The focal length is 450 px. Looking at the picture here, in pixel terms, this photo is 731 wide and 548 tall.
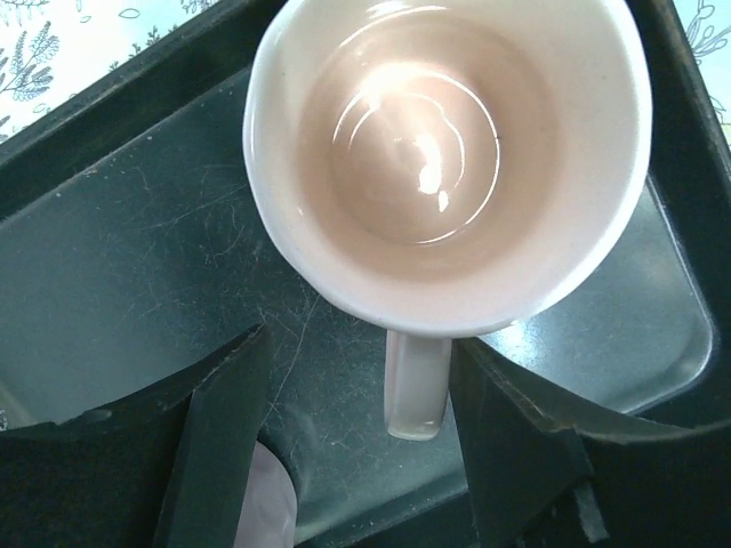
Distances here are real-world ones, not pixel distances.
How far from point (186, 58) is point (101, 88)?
1.24 inches

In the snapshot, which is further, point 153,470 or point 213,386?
point 213,386

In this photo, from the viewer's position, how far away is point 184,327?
0.649ft

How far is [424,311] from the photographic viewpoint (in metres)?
0.101

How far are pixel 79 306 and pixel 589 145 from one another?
20.8cm

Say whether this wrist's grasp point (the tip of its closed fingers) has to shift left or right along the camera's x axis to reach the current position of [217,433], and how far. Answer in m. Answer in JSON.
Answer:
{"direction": "left", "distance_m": 0.029}

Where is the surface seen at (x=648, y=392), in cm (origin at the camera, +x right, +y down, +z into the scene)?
(12.7, 5.1, 19.9)

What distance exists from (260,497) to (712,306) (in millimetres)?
203

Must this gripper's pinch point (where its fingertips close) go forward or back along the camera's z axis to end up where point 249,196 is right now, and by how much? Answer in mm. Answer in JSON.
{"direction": "forward", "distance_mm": 35}

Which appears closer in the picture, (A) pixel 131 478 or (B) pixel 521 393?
(A) pixel 131 478

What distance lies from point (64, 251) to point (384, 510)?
0.622 feet

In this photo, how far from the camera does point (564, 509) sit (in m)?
0.065

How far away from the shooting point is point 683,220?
17.8 cm

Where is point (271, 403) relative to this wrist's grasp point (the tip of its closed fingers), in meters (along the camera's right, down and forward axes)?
(-0.041, 0.039, 0.056)

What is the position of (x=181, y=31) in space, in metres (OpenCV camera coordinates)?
(-0.064, -0.085, 0.151)

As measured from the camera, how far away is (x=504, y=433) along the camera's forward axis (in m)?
0.091

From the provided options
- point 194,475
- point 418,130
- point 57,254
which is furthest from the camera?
point 57,254

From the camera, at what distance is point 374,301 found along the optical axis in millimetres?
101

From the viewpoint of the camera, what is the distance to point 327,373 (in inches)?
7.92

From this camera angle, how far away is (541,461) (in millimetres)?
72

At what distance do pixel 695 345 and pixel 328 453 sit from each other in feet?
0.565

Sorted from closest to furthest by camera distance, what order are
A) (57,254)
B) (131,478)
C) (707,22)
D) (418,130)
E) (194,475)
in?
(131,478)
(194,475)
(418,130)
(707,22)
(57,254)

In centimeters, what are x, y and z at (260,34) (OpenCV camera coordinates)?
(-4.0, -9.2, 16.4)

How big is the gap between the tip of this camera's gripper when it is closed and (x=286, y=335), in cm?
5.9

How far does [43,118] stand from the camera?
6.21 inches

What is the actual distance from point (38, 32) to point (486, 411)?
21.6 centimetres

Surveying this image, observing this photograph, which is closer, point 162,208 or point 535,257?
point 535,257
